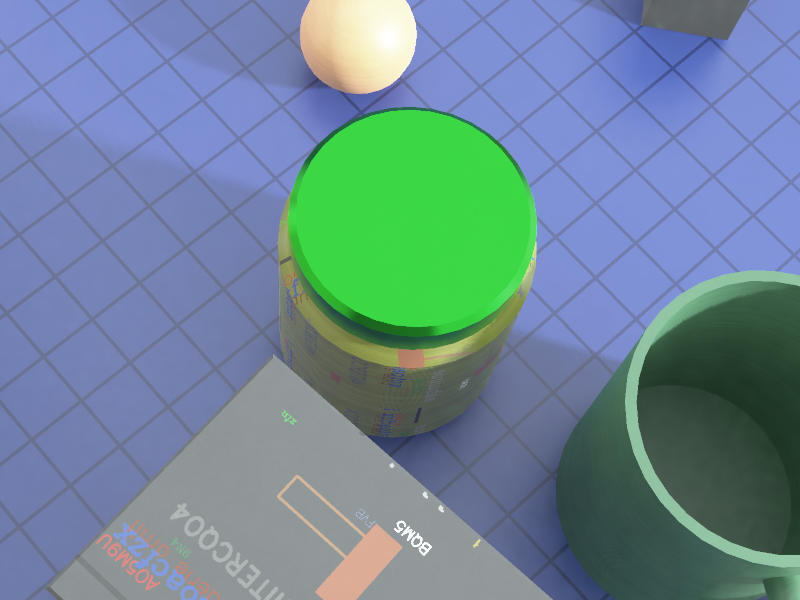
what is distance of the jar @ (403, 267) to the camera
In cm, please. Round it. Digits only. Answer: 37
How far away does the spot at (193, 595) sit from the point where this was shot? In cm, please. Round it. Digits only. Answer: 28
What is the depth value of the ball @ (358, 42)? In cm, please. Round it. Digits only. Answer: 47
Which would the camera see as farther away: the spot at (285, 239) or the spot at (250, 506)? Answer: spot at (285, 239)
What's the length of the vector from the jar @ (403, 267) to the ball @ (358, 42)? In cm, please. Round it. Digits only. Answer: 12
